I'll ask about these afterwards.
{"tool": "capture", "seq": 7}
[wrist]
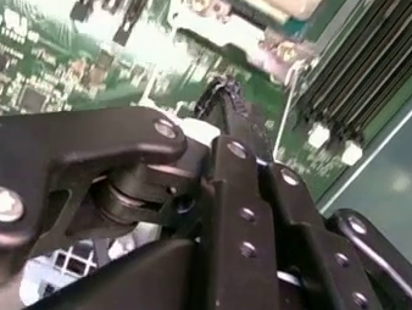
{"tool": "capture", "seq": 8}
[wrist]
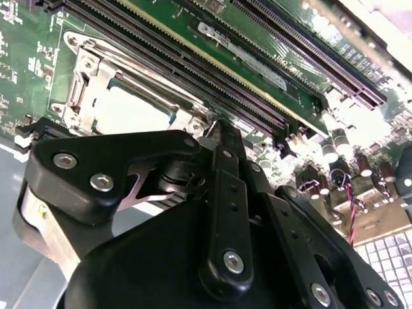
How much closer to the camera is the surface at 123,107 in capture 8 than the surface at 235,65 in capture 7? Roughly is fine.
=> 8 centimetres
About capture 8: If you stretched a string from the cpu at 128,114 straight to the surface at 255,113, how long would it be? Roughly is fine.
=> 8 centimetres
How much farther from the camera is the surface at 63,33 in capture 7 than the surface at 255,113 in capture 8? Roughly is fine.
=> 8 centimetres
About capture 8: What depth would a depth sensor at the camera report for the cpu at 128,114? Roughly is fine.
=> 16 centimetres
